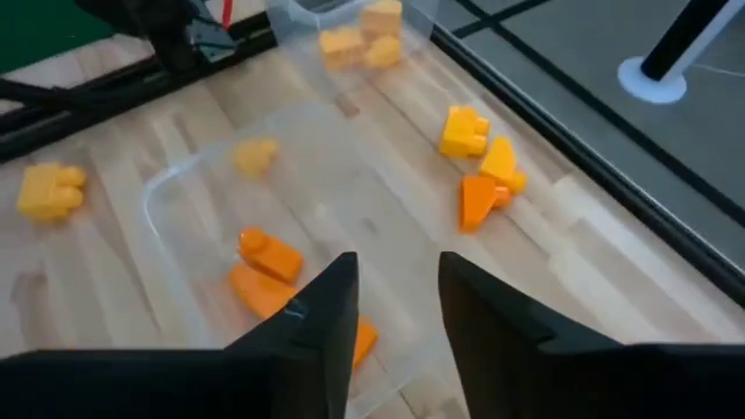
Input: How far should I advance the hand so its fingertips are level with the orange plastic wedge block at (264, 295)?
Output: Something like 23.5 centimeters.
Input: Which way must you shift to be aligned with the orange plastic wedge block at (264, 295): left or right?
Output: Easy: left.
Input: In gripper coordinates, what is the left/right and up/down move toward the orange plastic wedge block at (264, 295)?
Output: You'd move 12.0 centimeters left and 16.5 centimeters down.
